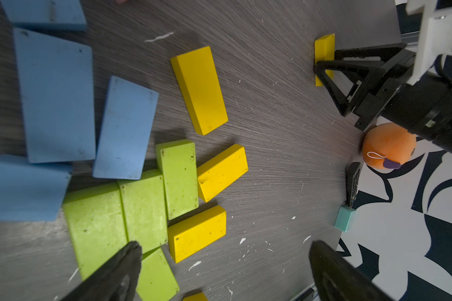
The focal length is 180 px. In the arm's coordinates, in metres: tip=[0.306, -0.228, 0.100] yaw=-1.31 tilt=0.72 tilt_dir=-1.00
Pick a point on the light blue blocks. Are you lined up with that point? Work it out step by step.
Light blue blocks: pixel (57, 96)
Going straight down, the gripper lands at: (168, 199)
Gap right in the image ≈ -0.055 m
Gap up in the image ≈ 0.077 m
Image right, in the arm's axes = (cos(yaw), sin(yaw)) = (cos(-1.31), sin(-1.31)) = (0.258, -0.966)
Image up, in the arm's axes = (-sin(yaw), cos(yaw)) = (0.966, 0.258)
Move = gap right × image right + gap up × image up = -0.055 × (0.258, -0.966) + 0.077 × (0.966, 0.258) = (0.060, 0.073) m
Goal = tip + move = (0.306, -0.228) + (0.060, 0.073) = (0.366, -0.155) m
Length of the move = √(0.060² + 0.073²) = 0.094 m
Lined up (within 0.02 m)? 0.094 ≥ 0.02, so no
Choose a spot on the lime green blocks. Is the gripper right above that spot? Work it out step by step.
Lime green blocks: pixel (142, 207)
Going straight down, the gripper lands at: (168, 199)
Gap right in the image ≈ -0.021 m
Gap up in the image ≈ 0.000 m
Image right, in the arm's axes = (cos(yaw), sin(yaw)) = (cos(-1.31), sin(-1.31)) = (0.258, -0.966)
Image up, in the arm's axes = (-sin(yaw), cos(yaw)) = (0.966, 0.258)
Move = gap right × image right + gap up × image up = -0.021 × (0.258, -0.966) + 0.000 × (0.966, 0.258) = (-0.005, 0.020) m
Goal = tip + move = (0.306, -0.228) + (-0.005, 0.020) = (0.301, -0.208) m
Length of the move = √((-0.005)² + 0.020²) = 0.021 m
Lined up (within 0.02 m)? 0.021 ≥ 0.02, so no
